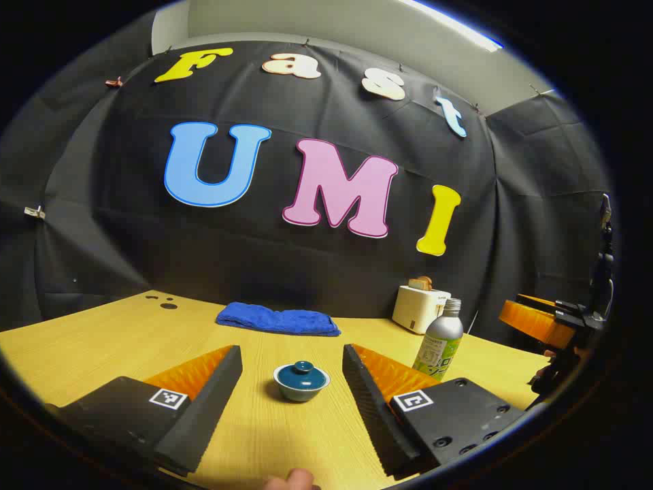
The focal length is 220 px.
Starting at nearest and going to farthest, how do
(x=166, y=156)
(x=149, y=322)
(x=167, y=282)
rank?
1. (x=149, y=322)
2. (x=166, y=156)
3. (x=167, y=282)

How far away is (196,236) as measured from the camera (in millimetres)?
589

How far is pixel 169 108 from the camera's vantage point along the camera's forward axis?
1.568 ft

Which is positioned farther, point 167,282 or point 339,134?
point 339,134

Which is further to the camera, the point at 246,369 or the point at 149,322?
the point at 149,322

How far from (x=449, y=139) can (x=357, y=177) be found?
0.599 meters

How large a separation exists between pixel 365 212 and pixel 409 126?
0.519 metres

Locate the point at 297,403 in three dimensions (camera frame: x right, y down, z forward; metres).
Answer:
(-0.029, 0.252, 0.222)

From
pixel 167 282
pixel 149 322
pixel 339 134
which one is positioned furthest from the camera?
pixel 339 134

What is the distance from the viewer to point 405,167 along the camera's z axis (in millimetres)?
763

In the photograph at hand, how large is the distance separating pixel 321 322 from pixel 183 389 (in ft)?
1.862

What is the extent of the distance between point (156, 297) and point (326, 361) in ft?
1.946

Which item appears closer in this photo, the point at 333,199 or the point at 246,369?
the point at 246,369

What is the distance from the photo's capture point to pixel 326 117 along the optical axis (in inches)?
26.81

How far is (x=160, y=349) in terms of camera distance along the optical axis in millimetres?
255

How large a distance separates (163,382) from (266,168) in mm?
680

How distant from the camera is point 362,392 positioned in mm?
92

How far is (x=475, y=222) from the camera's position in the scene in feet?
2.715

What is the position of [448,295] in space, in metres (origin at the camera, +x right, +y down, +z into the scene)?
(0.423, 0.187, 0.636)

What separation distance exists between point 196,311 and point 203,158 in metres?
0.545

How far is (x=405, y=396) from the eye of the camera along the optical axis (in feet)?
0.228

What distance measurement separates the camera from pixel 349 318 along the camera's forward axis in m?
0.764

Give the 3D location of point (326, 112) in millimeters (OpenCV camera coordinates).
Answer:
(23, -570, 680)
